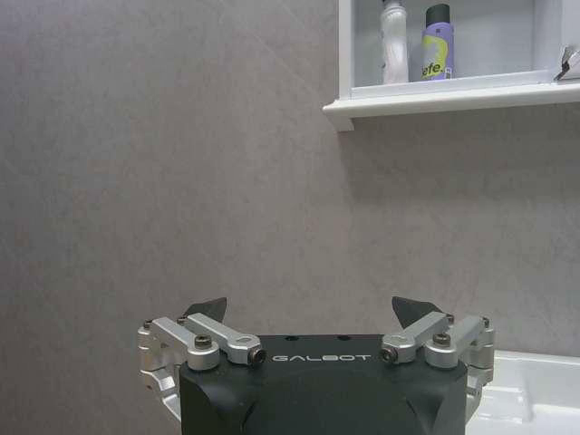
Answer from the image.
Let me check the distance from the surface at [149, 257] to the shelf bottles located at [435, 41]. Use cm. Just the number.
65.2

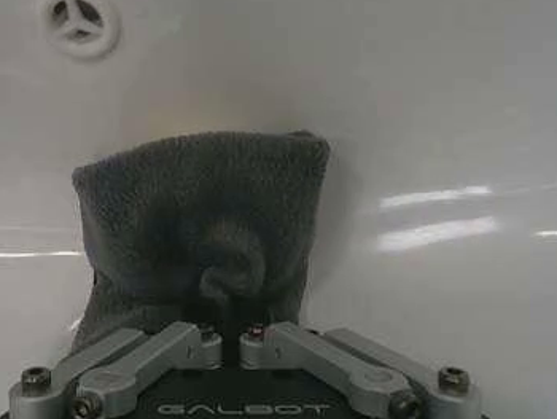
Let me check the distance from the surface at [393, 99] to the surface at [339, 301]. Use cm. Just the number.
7.5

